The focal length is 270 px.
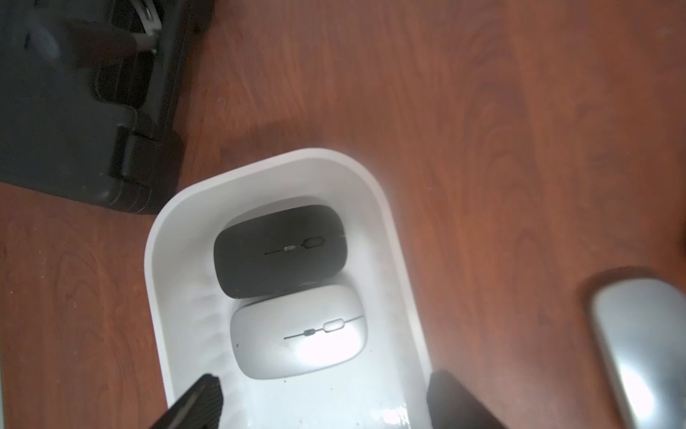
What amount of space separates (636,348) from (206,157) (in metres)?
0.350

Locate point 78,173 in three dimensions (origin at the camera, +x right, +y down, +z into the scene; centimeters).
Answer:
(-19.0, -2.8, 18.2)

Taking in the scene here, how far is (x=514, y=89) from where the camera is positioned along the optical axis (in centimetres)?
22.5

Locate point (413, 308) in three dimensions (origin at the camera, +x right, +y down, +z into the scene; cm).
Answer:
(3.9, 5.0, 15.1)

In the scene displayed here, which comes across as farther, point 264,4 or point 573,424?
point 264,4

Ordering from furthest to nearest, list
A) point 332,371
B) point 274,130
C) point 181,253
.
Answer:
point 274,130, point 332,371, point 181,253

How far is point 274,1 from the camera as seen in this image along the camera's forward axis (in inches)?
9.92

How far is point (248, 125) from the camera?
0.794 ft

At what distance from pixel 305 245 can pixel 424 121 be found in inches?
5.36

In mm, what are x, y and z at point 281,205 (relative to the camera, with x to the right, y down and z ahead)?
(-50, -6, 216)

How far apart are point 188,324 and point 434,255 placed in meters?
0.193

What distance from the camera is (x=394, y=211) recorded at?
0.222m

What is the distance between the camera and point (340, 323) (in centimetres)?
19.3

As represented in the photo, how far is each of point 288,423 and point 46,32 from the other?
261 mm

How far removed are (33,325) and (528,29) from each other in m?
0.520

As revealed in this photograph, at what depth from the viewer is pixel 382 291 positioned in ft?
0.685

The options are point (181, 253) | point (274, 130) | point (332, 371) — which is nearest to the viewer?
point (181, 253)

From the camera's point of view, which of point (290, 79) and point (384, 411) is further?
point (290, 79)

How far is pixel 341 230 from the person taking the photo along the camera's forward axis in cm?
20.7

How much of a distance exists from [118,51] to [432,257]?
240 millimetres

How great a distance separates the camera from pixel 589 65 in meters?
0.221

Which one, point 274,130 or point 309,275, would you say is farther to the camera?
point 274,130

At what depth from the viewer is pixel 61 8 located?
0.195 meters
